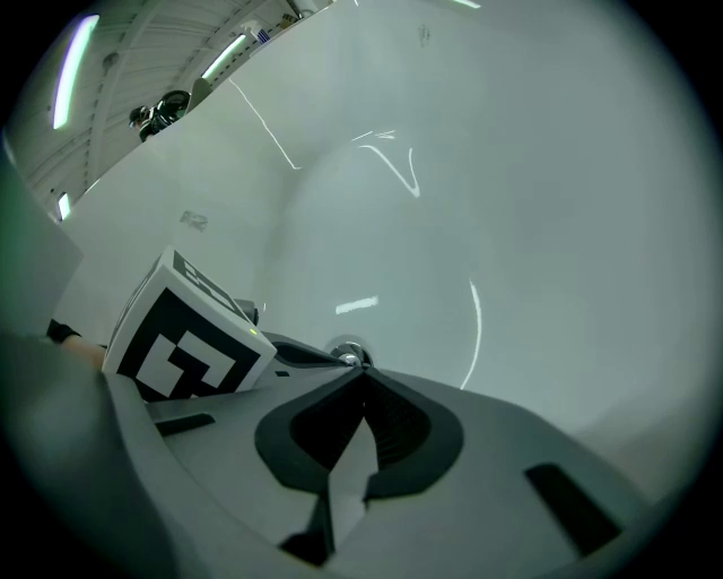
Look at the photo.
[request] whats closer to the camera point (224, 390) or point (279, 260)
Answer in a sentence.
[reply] I'd say point (224, 390).
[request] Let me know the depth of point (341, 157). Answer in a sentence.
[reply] The depth is 0.426 m.
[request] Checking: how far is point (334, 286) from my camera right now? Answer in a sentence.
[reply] I'd estimate 0.247 m.
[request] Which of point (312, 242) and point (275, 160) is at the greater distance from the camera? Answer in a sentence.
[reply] Point (275, 160), it's more distant.
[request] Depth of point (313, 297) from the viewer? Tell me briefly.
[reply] About 0.263 m.
